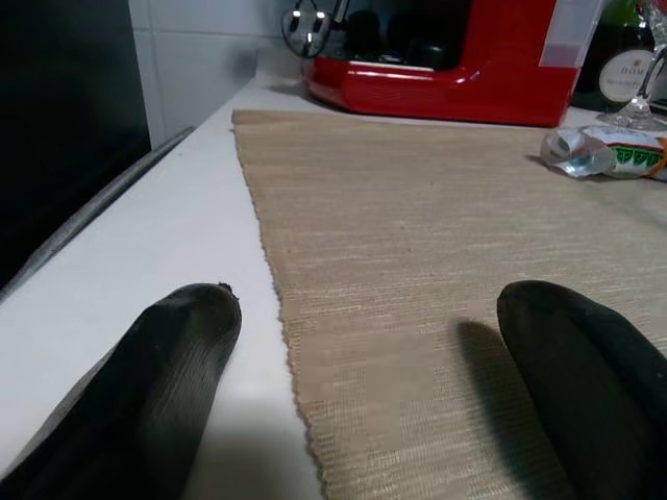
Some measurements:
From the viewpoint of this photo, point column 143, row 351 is 6.5 centimeters away.
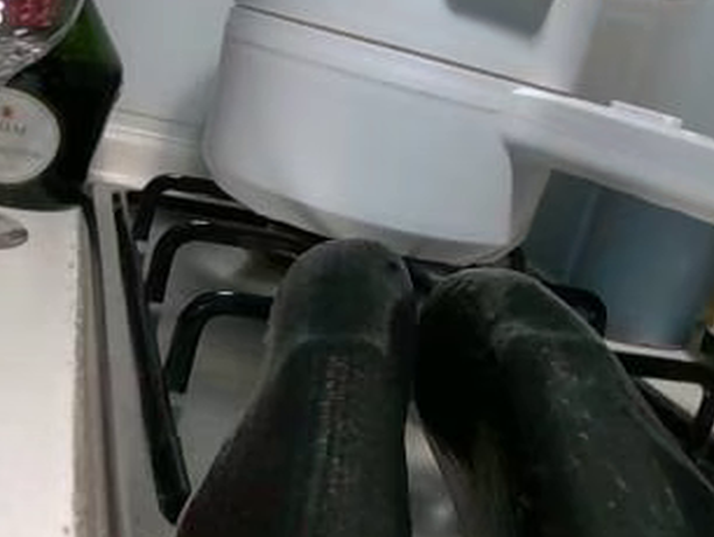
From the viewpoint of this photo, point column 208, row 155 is 48.4 centimeters away.
